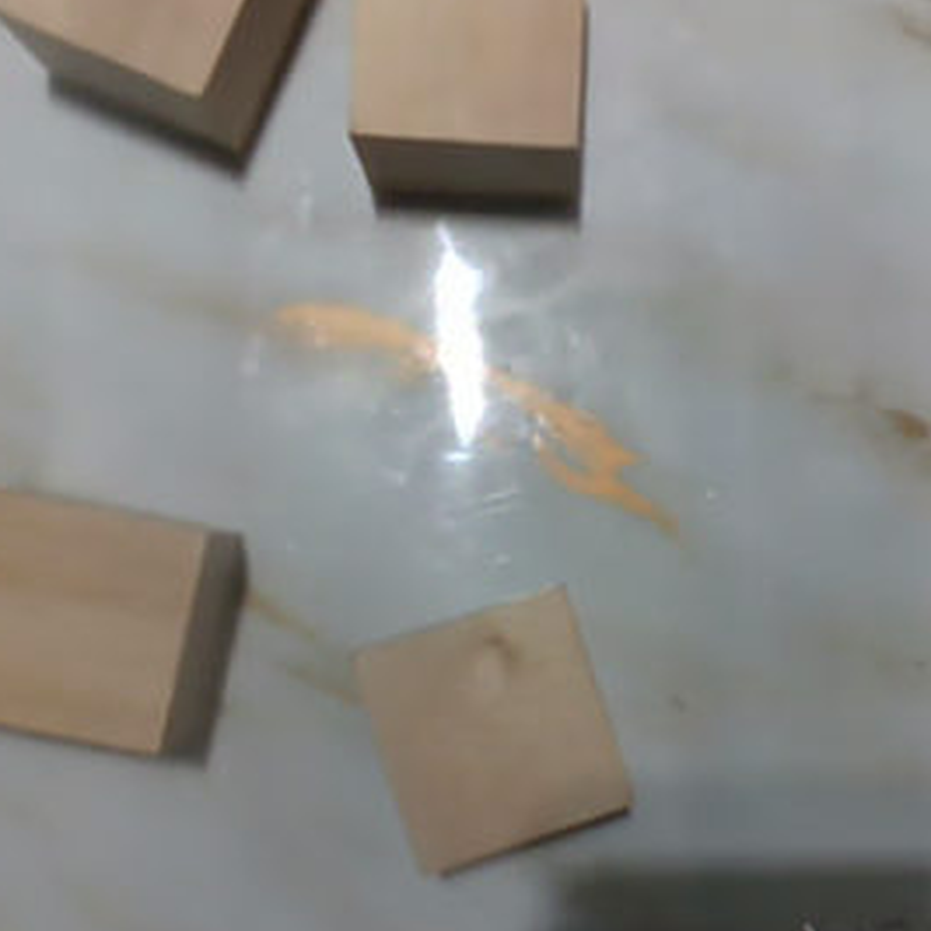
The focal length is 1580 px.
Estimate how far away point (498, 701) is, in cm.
33.5
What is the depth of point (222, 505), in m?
0.380
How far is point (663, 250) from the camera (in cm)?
38.5
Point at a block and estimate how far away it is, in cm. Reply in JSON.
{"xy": [502, 754], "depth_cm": 33.5}
